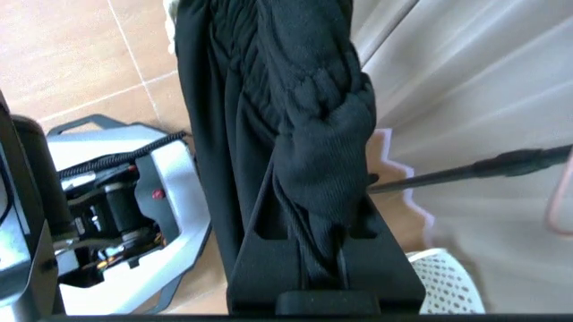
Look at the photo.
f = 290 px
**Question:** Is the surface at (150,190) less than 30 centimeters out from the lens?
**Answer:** no

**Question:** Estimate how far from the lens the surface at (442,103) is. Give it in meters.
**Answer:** Its depth is about 0.886 meters.

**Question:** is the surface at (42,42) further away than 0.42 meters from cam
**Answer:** yes

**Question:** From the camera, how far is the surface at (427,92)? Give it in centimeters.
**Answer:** 91.6 centimeters or so.

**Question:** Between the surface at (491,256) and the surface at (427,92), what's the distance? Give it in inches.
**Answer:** About 22.2 inches, straight-line.

